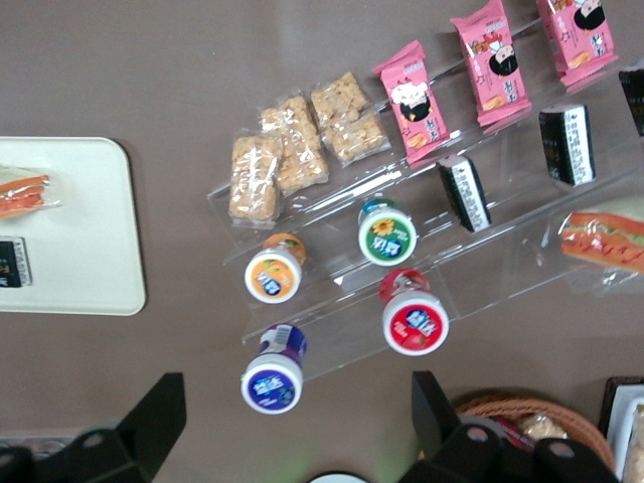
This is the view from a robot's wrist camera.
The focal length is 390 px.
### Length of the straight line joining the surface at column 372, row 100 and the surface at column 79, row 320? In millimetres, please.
About 559 mm, straight-line.

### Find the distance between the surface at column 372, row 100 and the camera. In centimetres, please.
The camera is 49.6 cm from the surface at column 372, row 100.

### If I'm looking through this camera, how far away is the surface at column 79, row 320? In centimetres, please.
61.2 cm from the camera.

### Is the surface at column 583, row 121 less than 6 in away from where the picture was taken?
No.

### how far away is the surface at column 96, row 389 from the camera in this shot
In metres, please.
I'd say 0.647 m.

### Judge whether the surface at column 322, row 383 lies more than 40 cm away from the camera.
Yes.

